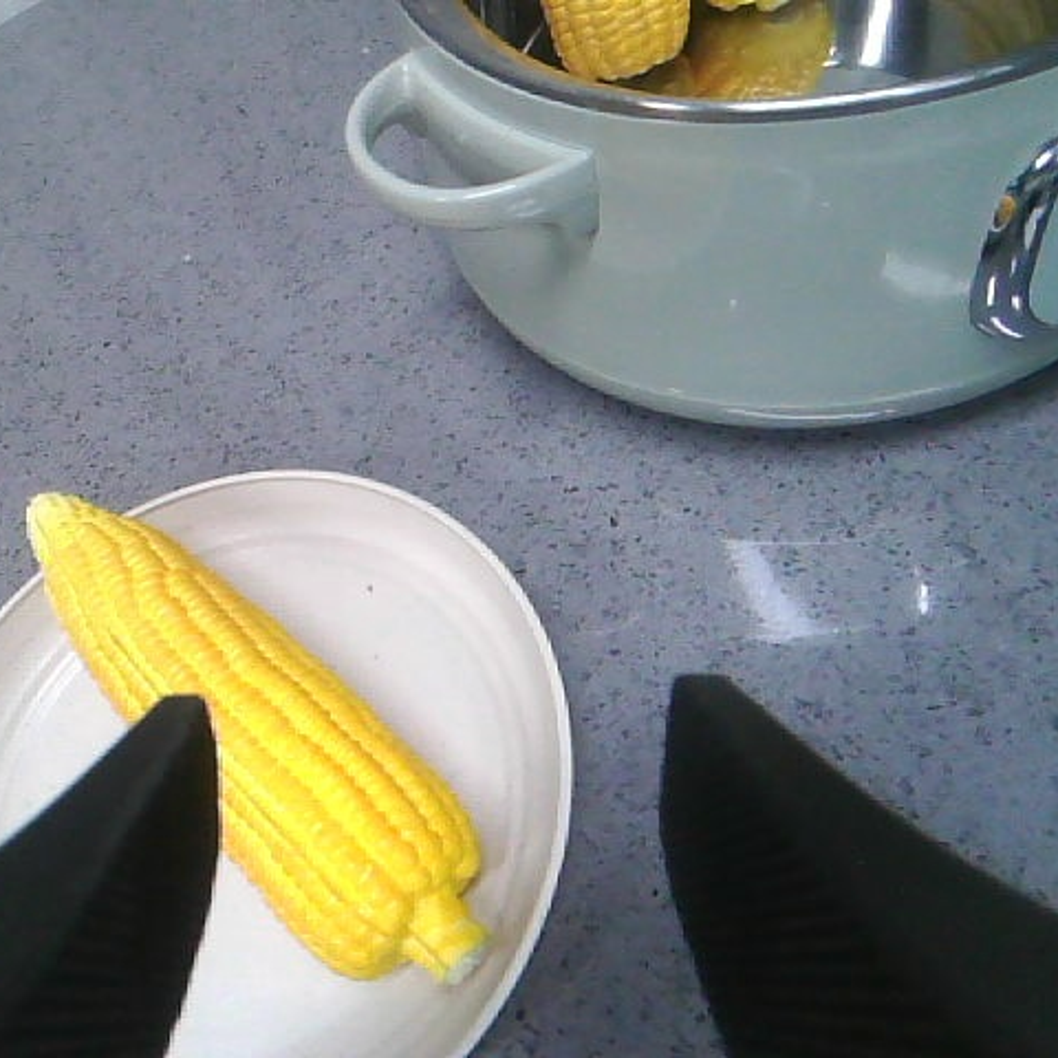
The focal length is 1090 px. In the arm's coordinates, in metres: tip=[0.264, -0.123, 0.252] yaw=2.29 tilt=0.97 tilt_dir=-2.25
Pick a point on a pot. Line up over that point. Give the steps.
Pot: at (882, 243)
Where the gripper would land: (607, 992)
Gap right in the image ≈ 0.087 m
Gap up in the image ≈ 0.147 m
Image right, in the arm's axes = (cos(yaw), sin(yaw)) = (cos(2.29), sin(2.29)) = (-0.659, 0.752)
Image up, in the arm's axes = (-sin(yaw), cos(yaw)) = (-0.752, -0.659)
Move = gap right × image right + gap up × image up = 0.087 × (-0.659, 0.752) + 0.147 × (-0.752, -0.659) = (-0.168, -0.031) m
Target = tip + move = (0.264, -0.123) + (-0.168, -0.031) = (0.096, -0.154) m
Distance to move = √((-0.168)² + (-0.031)²) = 0.171 m
Lined up to begin with (within 0.02 m)? 0.171 ≥ 0.02, so no
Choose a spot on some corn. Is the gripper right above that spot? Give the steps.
Corn: at (358, 843)
Where the gripper would land: (607, 992)
Gap right in the image ≈ -0.054 m
Gap up in the image ≈ 0.028 m
Image right, in the arm's axes = (cos(yaw), sin(yaw)) = (cos(2.29), sin(2.29)) = (-0.659, 0.752)
Image up, in the arm's axes = (-sin(yaw), cos(yaw)) = (-0.752, -0.659)
Move = gap right × image right + gap up × image up = -0.054 × (-0.659, 0.752) + 0.028 × (-0.752, -0.659) = (0.015, -0.059) m
Target = tip + move = (0.264, -0.123) + (0.015, -0.059) = (0.279, -0.182) m
Distance to move = √(0.015² + (-0.059)²) = 0.061 m
Lined up (within 0.02 m)? 0.061 ≥ 0.02, so no
